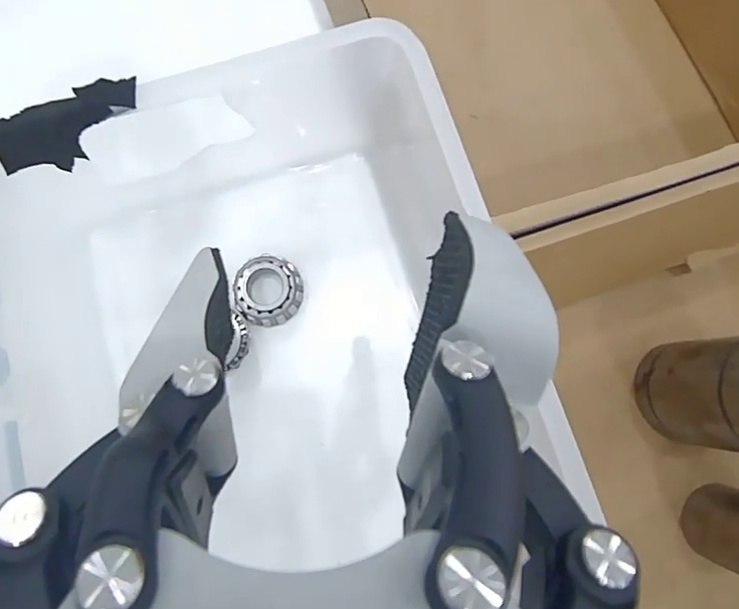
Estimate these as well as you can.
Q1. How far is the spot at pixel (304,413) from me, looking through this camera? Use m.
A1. 0.255 m

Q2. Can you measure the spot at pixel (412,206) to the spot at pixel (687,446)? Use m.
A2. 0.188 m

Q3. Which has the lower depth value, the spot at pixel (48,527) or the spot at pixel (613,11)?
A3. the spot at pixel (48,527)

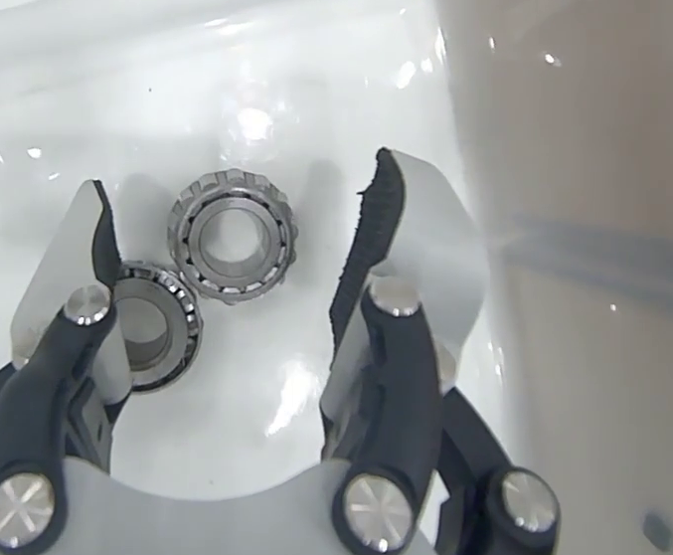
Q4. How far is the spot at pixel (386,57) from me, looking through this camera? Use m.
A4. 0.140 m

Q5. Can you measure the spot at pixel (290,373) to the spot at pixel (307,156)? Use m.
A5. 0.069 m

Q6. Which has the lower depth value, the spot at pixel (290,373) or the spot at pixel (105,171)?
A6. the spot at pixel (105,171)

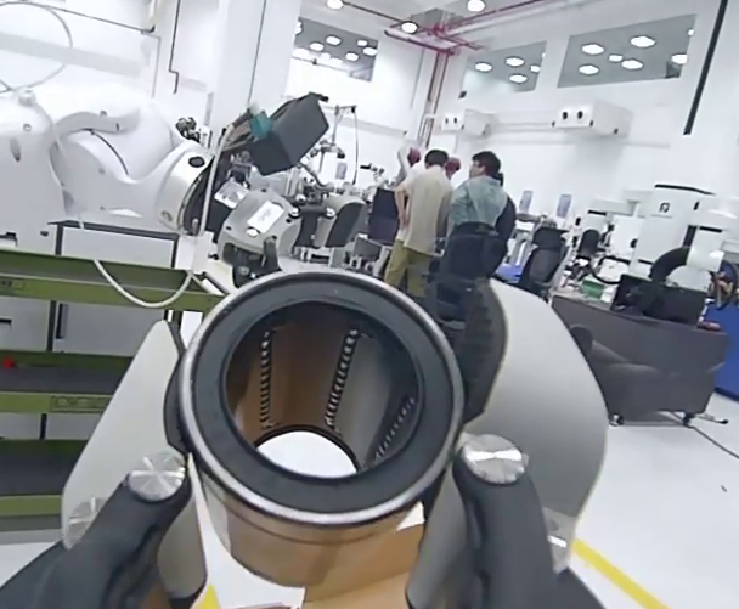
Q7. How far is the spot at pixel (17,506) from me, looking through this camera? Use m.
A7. 1.431 m

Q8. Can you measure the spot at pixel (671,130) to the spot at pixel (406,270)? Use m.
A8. 3.378 m

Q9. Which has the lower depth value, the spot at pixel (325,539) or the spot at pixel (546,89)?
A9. the spot at pixel (325,539)

